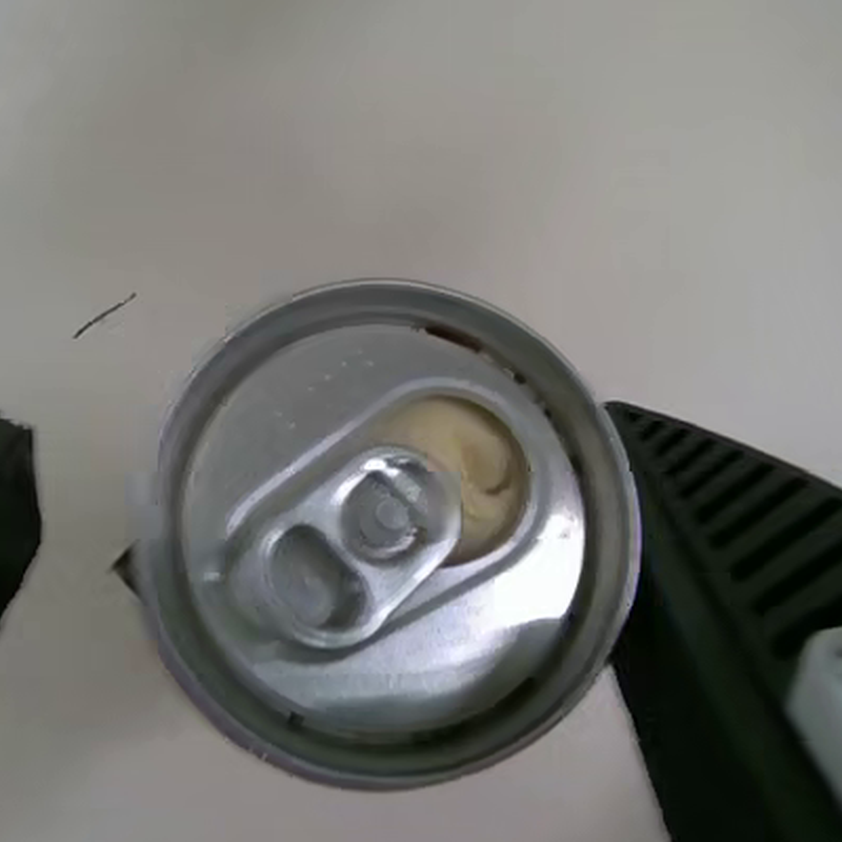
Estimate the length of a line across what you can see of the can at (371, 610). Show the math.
Actual size ≈ 5.7 cm
Edge pixels: (328, 781), (453, 294)
Size in pixels = sqrt((453 - 328)^2 + (781 - 294)^2) = 503 px
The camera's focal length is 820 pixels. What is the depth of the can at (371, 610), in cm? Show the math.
Distance from the camera = focal length * actual size / size in pixels = 820 * 5.7 / 503 = 9.3 cm
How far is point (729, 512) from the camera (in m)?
0.09
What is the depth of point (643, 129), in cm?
29.2
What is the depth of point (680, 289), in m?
0.27
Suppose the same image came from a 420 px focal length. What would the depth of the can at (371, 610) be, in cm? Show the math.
Distance from the camera = focal length * actual size / size in pixels = 420 * 5.7 / 503 = 4.8 cm
